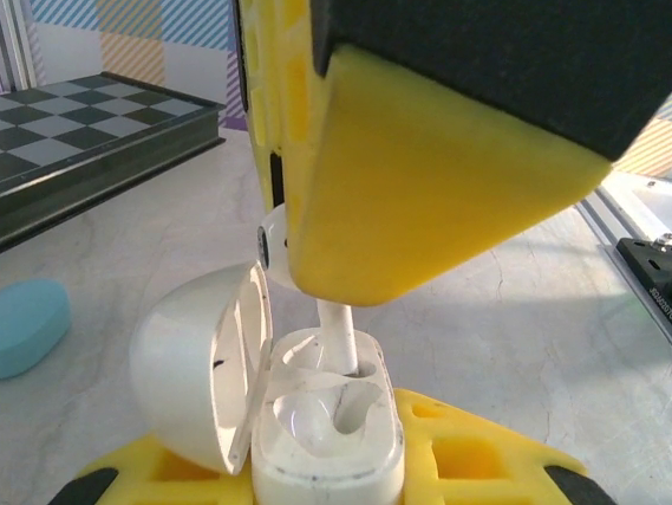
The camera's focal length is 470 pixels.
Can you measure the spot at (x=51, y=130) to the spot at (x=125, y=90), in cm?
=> ~14.0cm
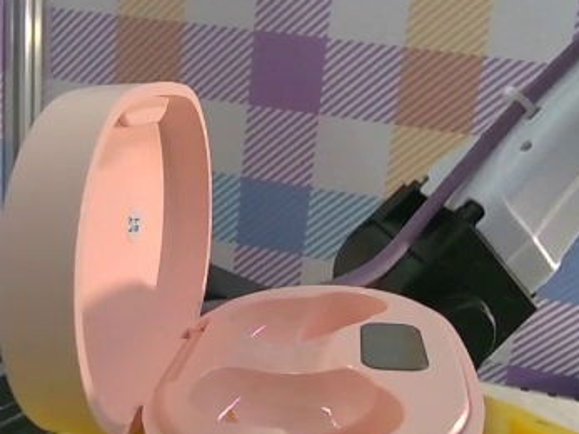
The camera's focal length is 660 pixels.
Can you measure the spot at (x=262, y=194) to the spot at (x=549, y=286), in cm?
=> ~35.5cm
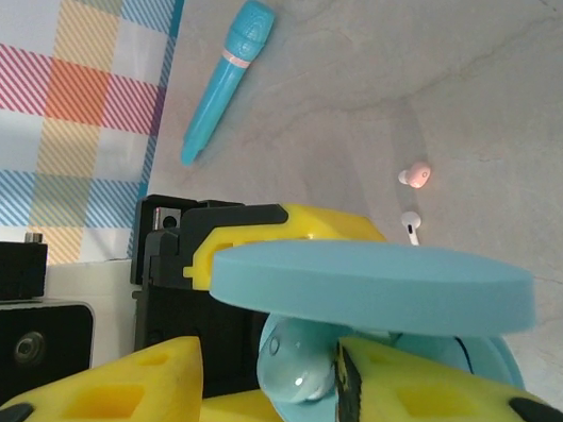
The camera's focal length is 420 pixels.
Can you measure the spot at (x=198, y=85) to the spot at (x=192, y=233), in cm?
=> ~51.5cm
